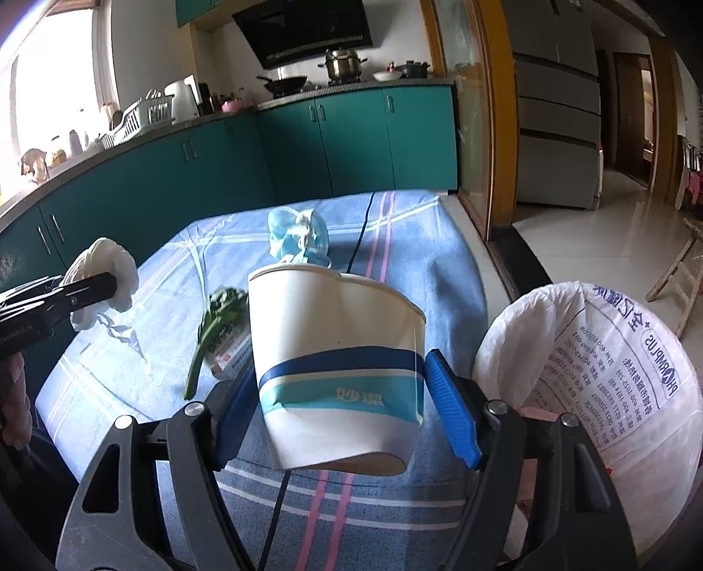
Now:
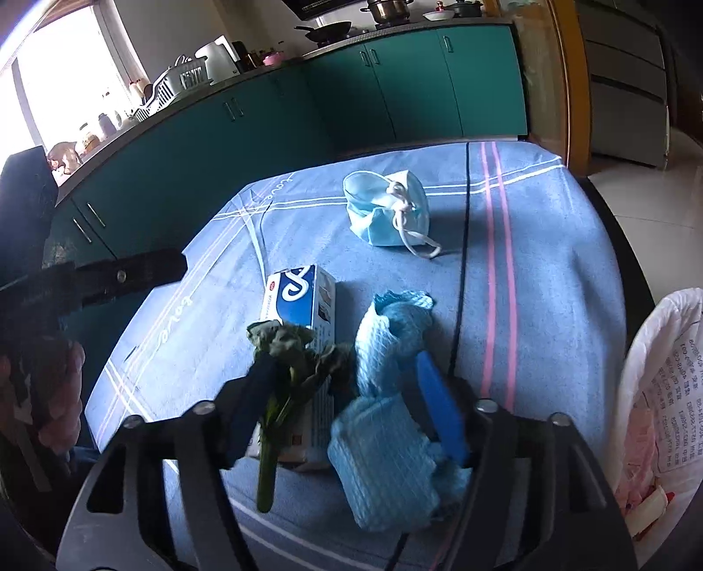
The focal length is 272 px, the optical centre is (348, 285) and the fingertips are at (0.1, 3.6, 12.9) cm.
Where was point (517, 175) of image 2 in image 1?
[403, 214]
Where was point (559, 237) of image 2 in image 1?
[425, 253]
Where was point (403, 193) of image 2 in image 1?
[307, 223]
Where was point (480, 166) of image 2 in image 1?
[377, 210]
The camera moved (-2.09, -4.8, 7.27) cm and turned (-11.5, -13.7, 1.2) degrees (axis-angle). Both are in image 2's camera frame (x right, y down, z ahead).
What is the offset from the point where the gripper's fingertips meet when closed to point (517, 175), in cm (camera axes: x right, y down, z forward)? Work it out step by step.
In image 1: (403, 214)
Lens distortion: too large to triangulate
Depth ≈ 20.3 cm
Right of the camera ≈ 15.9 cm
Down from the camera ≈ -10.3 cm
Offset = (right, down, depth) - fingertips = (15.9, -10.3, 20.3) - (0.1, 3.6, 12.9) = (15.8, -13.9, 7.4) cm
Between the fingers? no
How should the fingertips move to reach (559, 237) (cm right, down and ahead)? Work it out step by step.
In image 1: (425, 253)
Lens distortion: too large to triangulate
Depth ≈ 15.3 cm
Right of the camera ≈ 15.6 cm
Down from the camera ≈ -3.5 cm
Offset = (right, down, depth) - fingertips = (15.6, -3.5, 15.3) - (0.1, 3.6, 12.9) = (15.5, -7.1, 2.4) cm
Between the fingers? no
